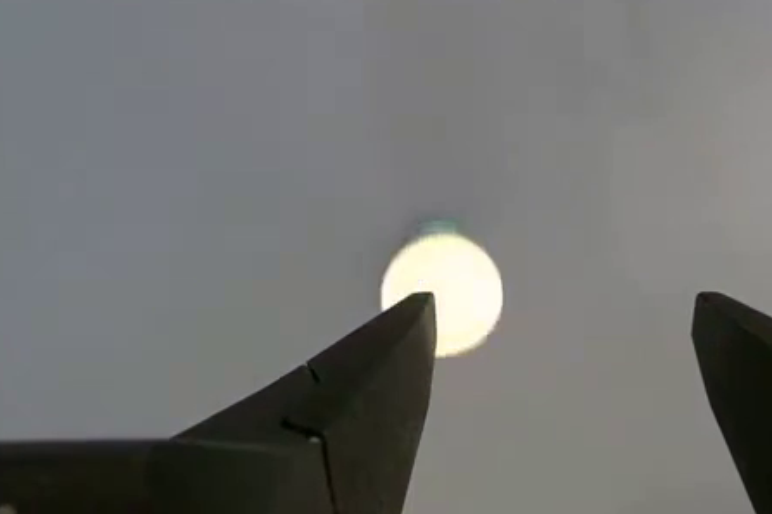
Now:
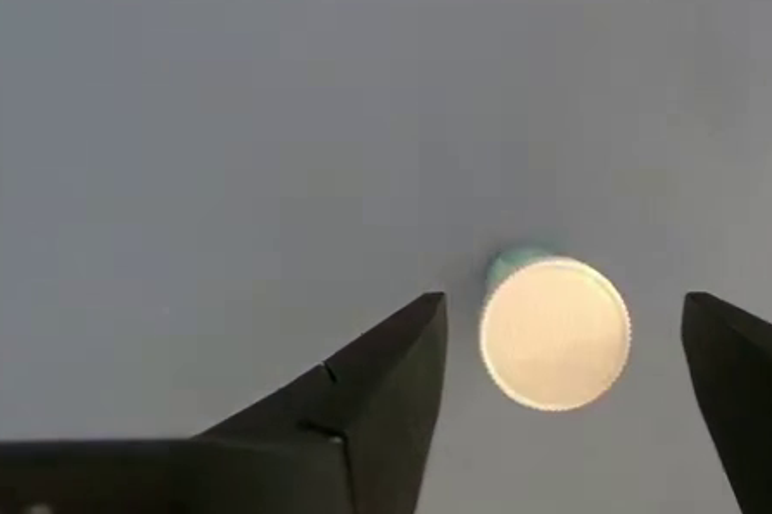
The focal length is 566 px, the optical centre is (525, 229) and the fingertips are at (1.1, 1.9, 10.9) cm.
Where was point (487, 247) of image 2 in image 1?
[405, 224]
